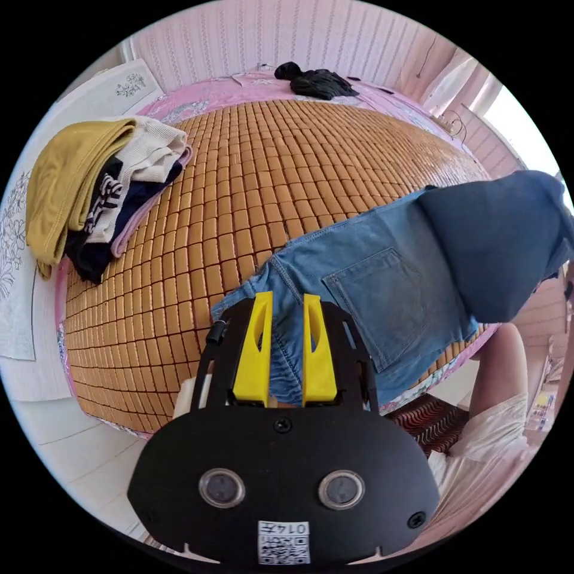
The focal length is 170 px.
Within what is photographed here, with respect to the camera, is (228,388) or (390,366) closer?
(228,388)

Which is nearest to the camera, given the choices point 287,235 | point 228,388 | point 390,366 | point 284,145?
point 228,388

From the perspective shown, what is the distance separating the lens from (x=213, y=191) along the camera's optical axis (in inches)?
9.40

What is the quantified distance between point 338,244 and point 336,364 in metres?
0.17

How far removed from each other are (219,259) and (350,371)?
0.668 ft

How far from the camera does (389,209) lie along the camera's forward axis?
23.3 centimetres

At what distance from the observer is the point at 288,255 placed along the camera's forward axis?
0.649 ft

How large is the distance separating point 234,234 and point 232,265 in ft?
0.15

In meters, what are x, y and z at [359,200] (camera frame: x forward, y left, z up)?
(0.245, -0.118, 0.156)

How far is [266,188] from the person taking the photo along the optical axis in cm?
24.2

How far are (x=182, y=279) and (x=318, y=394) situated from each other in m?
0.22

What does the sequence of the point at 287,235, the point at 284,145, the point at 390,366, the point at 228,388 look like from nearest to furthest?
the point at 228,388
the point at 390,366
the point at 287,235
the point at 284,145

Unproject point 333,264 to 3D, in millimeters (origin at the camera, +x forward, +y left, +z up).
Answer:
(200, -55, 34)

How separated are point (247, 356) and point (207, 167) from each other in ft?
1.16

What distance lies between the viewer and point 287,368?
0.17 metres

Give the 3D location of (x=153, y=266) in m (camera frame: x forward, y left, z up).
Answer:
(0.208, 0.208, 0.039)

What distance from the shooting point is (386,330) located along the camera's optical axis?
186 millimetres

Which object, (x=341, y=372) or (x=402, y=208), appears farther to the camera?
(x=402, y=208)

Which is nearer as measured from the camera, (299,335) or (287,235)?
(299,335)

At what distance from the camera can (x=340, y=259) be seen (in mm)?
203

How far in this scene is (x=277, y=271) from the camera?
0.19 m

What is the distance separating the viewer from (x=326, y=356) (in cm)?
7.6

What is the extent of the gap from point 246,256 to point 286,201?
0.357 ft
